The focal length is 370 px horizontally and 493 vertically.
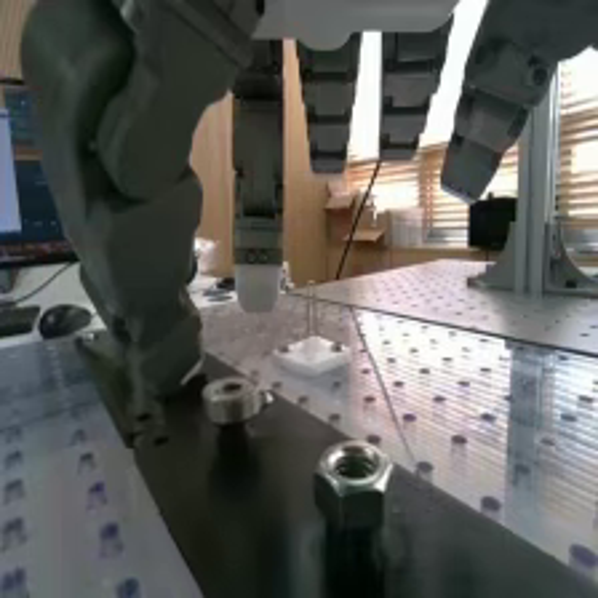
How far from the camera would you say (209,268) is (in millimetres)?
1199

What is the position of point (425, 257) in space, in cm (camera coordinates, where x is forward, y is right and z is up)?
(268.2, 90.3, 22.2)

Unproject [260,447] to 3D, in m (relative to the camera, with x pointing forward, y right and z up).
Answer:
(0.141, -0.016, -0.044)

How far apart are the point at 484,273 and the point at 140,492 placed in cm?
42.9

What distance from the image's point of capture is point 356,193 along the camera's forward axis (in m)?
3.276

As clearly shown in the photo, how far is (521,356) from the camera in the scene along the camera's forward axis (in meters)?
0.229

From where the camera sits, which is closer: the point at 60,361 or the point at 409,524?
the point at 409,524

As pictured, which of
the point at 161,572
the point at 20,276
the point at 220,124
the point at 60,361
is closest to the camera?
the point at 161,572

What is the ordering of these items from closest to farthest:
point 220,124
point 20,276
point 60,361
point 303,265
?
point 60,361, point 20,276, point 220,124, point 303,265

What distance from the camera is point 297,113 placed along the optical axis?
3208 mm

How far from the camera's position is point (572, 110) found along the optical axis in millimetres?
1890

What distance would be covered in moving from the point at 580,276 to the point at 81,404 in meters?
0.460

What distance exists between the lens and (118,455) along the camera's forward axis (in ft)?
0.513

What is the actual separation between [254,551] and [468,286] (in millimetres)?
420

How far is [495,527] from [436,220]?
2.805 m

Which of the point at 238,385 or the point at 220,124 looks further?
the point at 220,124

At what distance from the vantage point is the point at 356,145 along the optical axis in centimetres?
350.9

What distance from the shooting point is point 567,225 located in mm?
1996

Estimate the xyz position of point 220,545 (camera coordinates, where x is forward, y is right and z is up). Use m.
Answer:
(0.099, -0.022, -0.051)

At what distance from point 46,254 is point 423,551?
97.7cm

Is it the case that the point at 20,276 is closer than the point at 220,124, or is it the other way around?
the point at 20,276

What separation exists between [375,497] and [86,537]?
93mm

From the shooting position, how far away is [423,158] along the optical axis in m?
2.770
